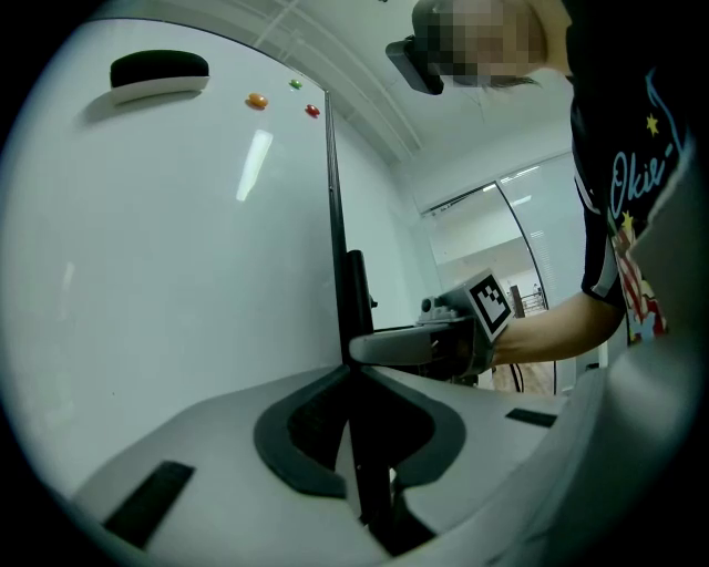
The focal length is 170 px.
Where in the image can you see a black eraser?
[160, 69]

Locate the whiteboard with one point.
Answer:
(166, 244)

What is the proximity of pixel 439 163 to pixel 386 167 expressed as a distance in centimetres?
72.3

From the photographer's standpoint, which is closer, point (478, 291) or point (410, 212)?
point (478, 291)

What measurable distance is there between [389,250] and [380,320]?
1.934ft

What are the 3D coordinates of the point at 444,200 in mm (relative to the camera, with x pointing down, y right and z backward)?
(-987, 1077, -1731)

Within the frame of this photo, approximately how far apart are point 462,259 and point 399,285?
45.90 inches

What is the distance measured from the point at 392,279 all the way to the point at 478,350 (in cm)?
100.8

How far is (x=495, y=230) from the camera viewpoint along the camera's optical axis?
1.525 meters

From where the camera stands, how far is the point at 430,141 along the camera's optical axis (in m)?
1.827

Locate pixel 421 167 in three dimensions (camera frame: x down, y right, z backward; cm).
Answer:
(-158.5, 91.6, -192.3)

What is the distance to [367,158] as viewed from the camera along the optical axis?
157.1 centimetres

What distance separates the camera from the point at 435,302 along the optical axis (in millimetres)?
217

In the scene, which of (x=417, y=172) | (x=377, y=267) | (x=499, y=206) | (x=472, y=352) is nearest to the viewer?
(x=472, y=352)

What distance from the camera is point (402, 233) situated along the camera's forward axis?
5.359 feet

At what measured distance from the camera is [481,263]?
168.9cm

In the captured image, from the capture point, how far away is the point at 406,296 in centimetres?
125.2

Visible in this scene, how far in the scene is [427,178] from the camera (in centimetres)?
187.1

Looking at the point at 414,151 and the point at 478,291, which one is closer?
the point at 478,291
